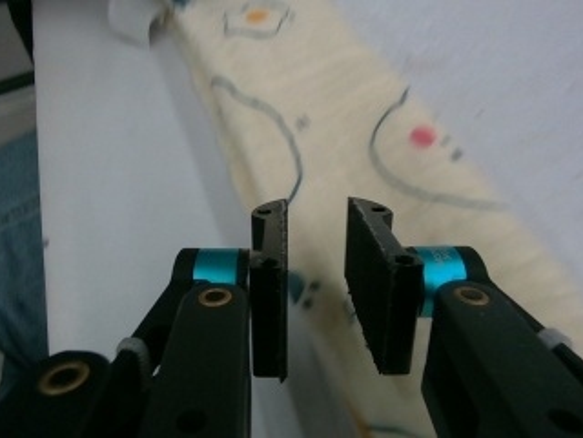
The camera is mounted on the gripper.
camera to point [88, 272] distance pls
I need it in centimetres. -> Around 14.3 cm
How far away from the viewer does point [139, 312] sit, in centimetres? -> Around 13.2 cm
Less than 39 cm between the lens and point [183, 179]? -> Yes
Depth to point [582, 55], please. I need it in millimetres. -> Around 164 mm
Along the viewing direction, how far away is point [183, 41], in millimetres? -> Around 200 mm
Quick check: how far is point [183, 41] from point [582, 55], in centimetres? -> Around 17.9 cm
